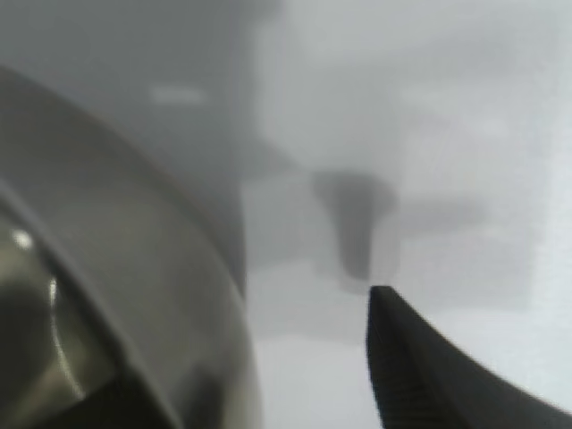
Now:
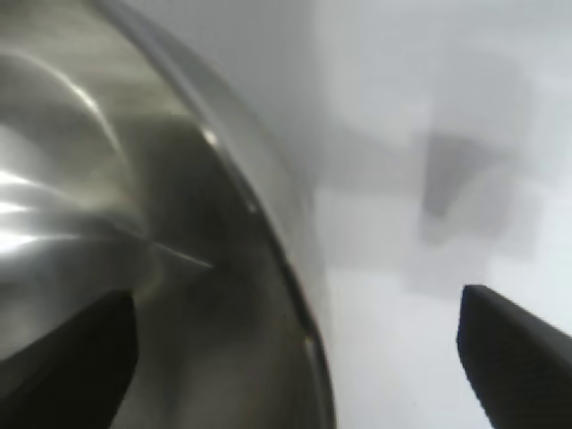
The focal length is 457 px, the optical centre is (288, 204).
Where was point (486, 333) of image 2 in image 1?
on the gripper
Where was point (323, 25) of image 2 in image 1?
out of view
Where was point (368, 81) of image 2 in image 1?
out of view
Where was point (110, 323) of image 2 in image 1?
on the gripper
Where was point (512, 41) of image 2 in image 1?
out of view
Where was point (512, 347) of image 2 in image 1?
on the gripper
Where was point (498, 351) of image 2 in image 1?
on the gripper
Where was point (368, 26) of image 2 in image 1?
out of view
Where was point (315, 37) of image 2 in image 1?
out of view
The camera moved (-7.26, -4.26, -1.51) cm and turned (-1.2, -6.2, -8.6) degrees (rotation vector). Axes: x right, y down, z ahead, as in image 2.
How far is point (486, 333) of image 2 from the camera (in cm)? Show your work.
In image 1: it moves with the camera, so can't triangulate
Estimated depth ≈ 10.7 cm
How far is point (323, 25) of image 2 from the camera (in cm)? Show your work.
In image 1: out of view, so can't triangulate
Estimated depth ≈ 15.3 cm
